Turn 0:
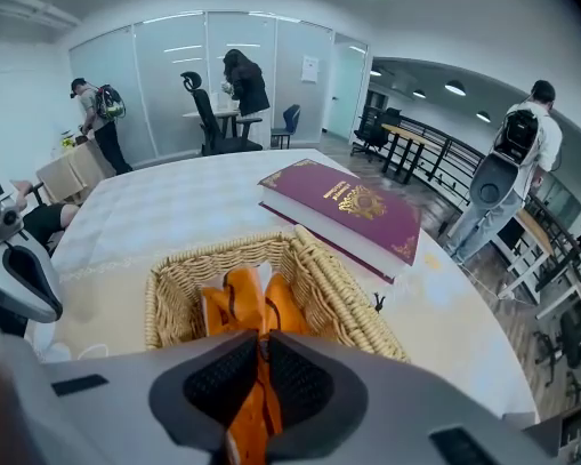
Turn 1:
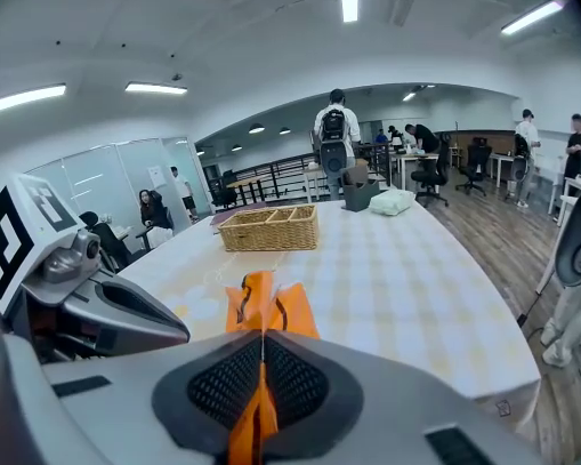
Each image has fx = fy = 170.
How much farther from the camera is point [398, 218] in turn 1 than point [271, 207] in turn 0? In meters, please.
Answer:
0.216 m
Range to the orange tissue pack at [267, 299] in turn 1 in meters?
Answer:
0.116 m
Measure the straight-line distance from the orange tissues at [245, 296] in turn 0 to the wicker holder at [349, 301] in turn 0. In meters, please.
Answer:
0.073 m
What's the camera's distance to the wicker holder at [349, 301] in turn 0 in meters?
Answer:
0.113 m
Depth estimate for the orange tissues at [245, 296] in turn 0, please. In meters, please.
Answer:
0.115 m
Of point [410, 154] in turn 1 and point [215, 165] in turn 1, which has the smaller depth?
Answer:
Point [410, 154] in turn 1
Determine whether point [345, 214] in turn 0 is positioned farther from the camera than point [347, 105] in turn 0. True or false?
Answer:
False
